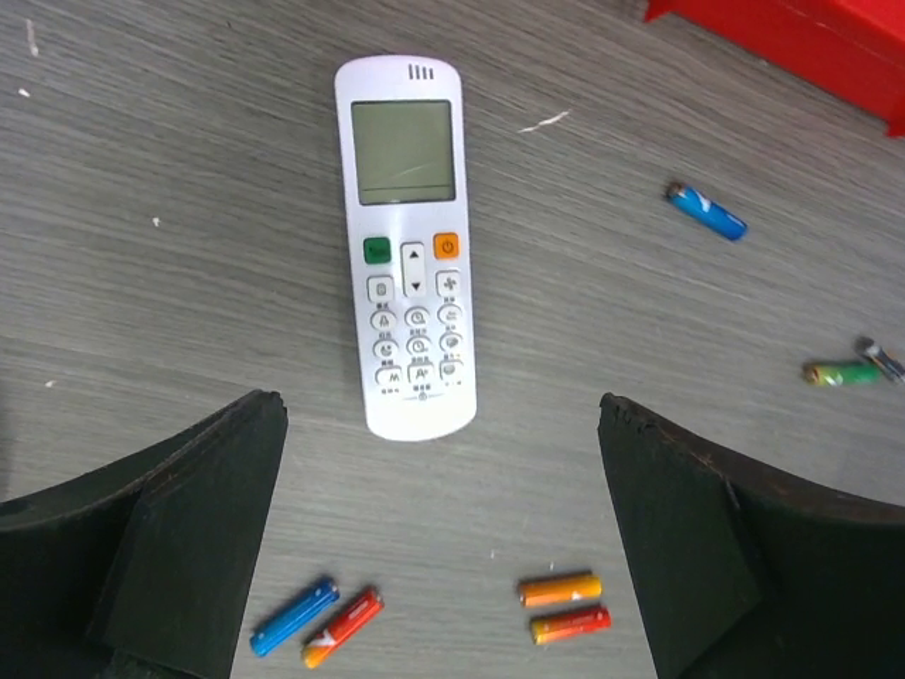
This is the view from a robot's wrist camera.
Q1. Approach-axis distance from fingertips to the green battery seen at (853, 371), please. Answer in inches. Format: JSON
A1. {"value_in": 3.8}

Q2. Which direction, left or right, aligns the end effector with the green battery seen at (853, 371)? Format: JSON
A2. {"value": "right"}

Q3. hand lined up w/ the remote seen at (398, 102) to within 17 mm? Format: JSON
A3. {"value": false}

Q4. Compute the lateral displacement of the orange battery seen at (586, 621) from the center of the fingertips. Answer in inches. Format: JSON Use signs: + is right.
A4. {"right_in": 2.8}

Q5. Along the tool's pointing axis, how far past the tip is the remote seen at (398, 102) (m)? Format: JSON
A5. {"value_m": 0.109}

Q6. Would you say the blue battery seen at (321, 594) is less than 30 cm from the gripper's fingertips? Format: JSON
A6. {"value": true}

